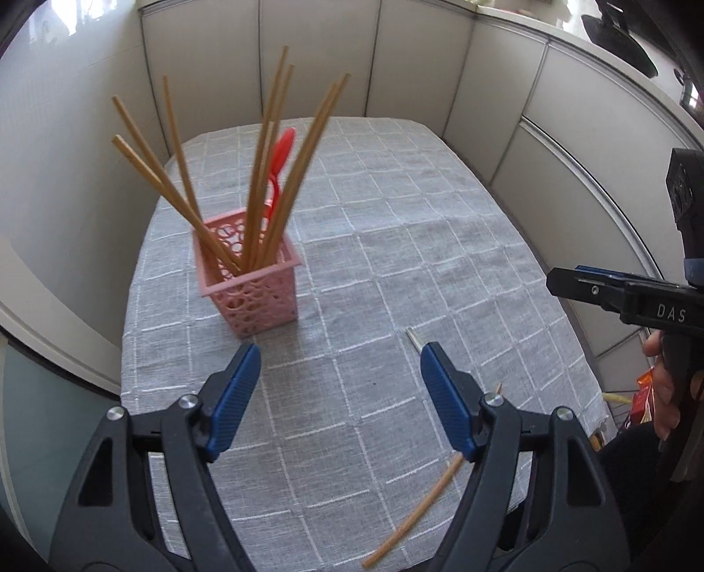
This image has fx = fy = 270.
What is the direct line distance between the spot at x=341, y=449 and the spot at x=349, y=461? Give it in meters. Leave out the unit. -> 0.014
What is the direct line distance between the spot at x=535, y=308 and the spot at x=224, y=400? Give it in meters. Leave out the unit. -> 0.389
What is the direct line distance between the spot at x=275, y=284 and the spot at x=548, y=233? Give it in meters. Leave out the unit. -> 0.938
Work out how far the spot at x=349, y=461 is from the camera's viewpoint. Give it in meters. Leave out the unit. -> 0.195
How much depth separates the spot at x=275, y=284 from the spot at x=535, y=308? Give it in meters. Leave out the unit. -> 0.098
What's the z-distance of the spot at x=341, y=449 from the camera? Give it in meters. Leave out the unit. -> 0.202
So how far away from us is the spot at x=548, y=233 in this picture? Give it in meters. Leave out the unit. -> 0.722
